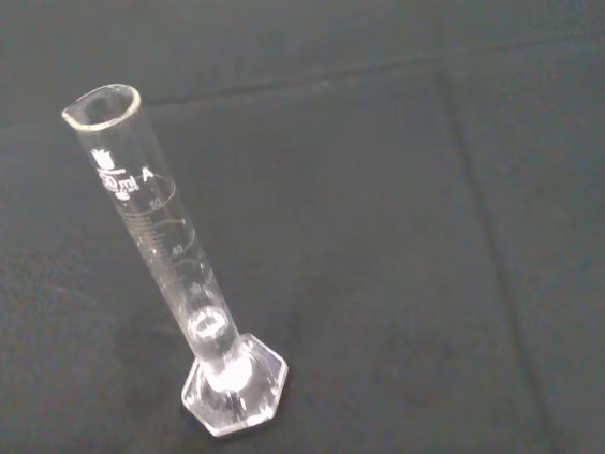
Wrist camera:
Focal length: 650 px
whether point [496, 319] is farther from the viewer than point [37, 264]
Nope

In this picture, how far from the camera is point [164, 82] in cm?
62.4 cm

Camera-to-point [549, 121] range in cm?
49.2 cm

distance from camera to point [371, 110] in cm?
53.9 cm

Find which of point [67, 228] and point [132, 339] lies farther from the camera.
Point [67, 228]

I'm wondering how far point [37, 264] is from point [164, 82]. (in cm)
22.9 cm

